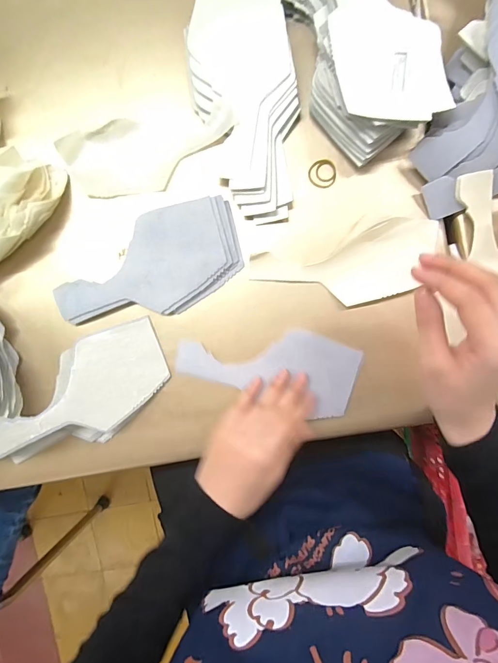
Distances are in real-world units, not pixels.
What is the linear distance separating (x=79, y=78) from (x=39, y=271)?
7.71 inches

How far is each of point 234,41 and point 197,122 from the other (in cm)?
7.5

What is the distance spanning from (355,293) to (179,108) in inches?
9.87

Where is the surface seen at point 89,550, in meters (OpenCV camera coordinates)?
(-0.469, 0.644, 1.093)

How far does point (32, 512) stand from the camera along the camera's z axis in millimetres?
1097

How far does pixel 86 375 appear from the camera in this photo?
0.374 metres

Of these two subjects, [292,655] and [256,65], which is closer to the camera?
[292,655]

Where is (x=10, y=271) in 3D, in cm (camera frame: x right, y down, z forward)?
(-24.8, -6.2, 38.7)

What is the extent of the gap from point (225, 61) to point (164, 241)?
0.569 ft

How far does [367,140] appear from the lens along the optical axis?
0.331m

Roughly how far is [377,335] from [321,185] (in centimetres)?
15.9

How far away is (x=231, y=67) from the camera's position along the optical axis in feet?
1.130

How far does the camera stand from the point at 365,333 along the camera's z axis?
37.4cm

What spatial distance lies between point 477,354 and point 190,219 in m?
0.270

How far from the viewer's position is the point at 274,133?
14.00 inches

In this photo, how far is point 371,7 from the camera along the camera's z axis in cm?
32.1

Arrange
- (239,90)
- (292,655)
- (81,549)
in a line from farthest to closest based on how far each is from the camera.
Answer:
1. (81,549)
2. (239,90)
3. (292,655)

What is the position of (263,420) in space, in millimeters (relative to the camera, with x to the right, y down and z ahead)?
(14, 83, 347)

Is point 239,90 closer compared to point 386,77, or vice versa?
point 386,77

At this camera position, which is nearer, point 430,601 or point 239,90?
point 430,601

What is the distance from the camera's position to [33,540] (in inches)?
43.35

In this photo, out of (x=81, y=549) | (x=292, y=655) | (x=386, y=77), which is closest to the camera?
(x=292, y=655)

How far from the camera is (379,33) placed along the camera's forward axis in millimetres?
316
